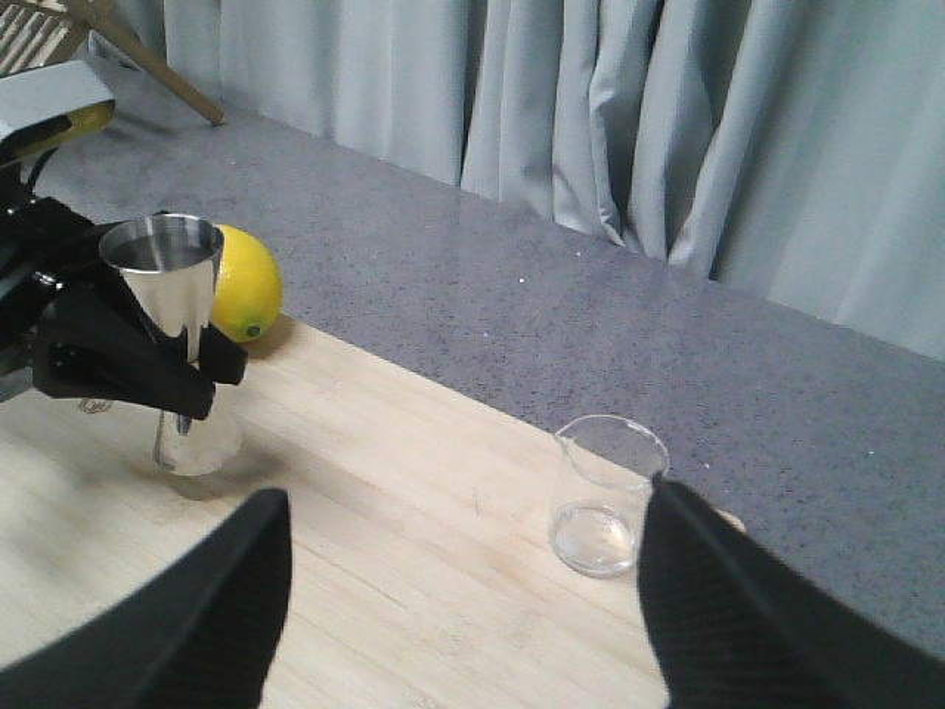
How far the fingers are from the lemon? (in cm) roughly 35.3 cm
